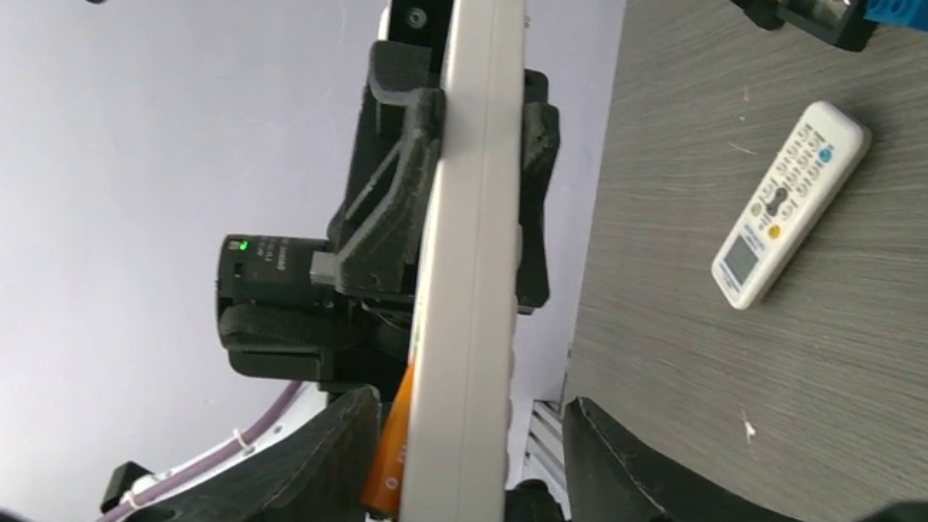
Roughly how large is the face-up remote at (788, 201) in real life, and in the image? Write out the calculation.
True size ≈ 13.0 cm
Edge pixels: (726, 295), (846, 115)
Size in pixels = √((846 - 726)² + (295 - 115)²) = 216 px
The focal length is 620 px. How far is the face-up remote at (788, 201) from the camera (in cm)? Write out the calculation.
Depth = focal length × true size / size in pixels = 620 × 13.0 / 216 = 37.3 cm
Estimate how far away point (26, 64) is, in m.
0.609
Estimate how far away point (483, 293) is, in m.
0.128
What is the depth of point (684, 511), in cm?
7.8
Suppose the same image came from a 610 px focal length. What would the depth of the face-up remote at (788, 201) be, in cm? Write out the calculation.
Depth = focal length × true size / size in pixels = 610 × 13.0 / 216 = 36.7 cm
